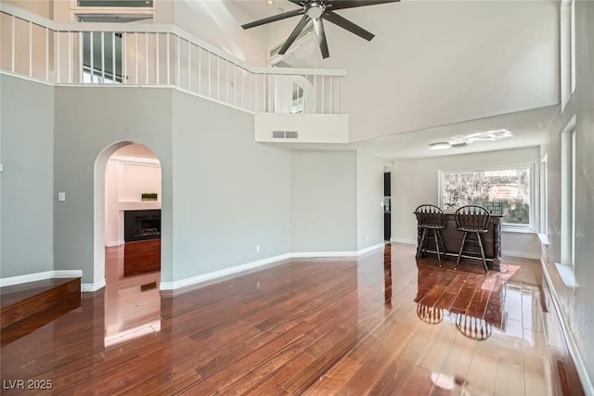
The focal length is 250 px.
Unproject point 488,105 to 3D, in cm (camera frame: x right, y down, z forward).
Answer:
(232, -112, 297)

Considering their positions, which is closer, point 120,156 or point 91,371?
point 91,371

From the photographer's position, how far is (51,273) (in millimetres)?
3342

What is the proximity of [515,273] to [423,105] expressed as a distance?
3.24 metres

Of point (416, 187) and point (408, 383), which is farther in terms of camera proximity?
point (416, 187)

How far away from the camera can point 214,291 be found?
3.40 m

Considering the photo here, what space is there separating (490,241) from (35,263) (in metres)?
7.10

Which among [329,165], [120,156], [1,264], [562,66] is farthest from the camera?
[120,156]

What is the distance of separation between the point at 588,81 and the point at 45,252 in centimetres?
577

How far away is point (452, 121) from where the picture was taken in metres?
3.29

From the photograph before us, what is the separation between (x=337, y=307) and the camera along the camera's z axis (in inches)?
114

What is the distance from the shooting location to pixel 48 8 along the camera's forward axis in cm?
427

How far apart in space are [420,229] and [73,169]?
608 cm

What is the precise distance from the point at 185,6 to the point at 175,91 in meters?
2.24

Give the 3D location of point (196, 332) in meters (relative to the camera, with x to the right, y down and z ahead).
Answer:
(-0.98, 1.31, 2.38)

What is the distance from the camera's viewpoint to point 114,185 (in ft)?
21.3

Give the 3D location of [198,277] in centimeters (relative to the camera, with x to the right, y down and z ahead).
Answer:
(-150, 121, 372)

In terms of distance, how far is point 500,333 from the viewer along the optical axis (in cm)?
235

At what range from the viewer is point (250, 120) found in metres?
4.46

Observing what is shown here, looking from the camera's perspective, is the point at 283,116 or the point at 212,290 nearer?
the point at 212,290

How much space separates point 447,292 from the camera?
3.35 m

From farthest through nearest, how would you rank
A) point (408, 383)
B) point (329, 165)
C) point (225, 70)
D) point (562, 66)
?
1. point (329, 165)
2. point (225, 70)
3. point (562, 66)
4. point (408, 383)

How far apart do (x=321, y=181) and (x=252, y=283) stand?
2.60m
